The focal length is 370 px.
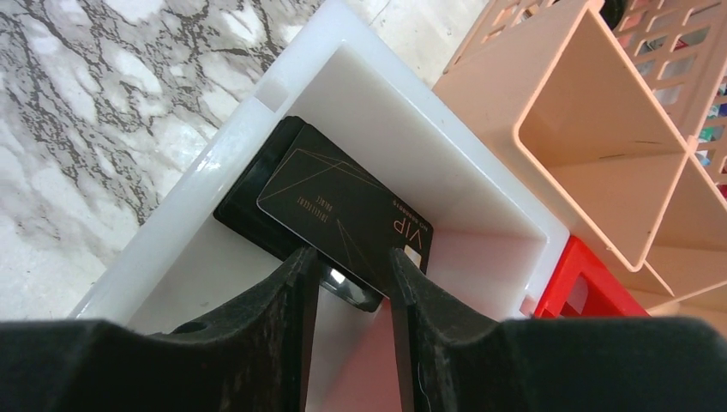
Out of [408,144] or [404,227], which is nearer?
[408,144]

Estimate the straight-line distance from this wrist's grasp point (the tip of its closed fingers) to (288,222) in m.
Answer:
0.036

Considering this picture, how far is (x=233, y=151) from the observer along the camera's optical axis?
9.2 cm

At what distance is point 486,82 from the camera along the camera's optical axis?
15.6cm

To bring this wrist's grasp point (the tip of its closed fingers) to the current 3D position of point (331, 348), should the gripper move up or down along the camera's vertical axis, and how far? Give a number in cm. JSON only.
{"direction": "down", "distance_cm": 5.0}

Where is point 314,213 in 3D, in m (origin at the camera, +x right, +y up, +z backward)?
(-0.023, -0.002, -0.171)

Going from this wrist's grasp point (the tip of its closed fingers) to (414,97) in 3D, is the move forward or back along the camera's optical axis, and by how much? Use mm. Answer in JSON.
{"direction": "back", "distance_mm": 38}

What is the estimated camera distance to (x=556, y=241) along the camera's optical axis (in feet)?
0.453

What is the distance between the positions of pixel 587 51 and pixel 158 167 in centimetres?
17.9

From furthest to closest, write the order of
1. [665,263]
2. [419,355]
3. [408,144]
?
1. [665,263]
2. [408,144]
3. [419,355]

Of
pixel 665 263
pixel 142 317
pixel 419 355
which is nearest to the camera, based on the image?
pixel 419 355

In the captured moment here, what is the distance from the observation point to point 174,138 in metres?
0.156

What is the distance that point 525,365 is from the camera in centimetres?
3.2

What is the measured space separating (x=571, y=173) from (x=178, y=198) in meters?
0.193

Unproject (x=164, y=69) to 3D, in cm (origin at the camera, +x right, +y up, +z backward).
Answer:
(-8.4, 5.8, -15.4)

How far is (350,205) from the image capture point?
0.582 feet

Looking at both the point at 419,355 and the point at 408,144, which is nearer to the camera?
the point at 419,355

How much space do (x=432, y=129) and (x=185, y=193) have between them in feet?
0.237

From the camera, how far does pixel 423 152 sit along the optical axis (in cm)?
12.7

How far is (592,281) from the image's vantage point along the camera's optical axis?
14.7cm

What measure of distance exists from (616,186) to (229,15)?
0.193m

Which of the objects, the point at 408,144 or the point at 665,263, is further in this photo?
the point at 665,263

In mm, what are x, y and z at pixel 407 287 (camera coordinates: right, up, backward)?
(11, -21, -100)

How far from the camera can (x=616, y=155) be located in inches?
7.09

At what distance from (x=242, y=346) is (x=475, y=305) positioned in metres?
0.106

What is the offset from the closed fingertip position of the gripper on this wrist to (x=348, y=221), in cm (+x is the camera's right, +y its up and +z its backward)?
(-0.3, 1.2, -2.8)

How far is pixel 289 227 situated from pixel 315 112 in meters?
0.052
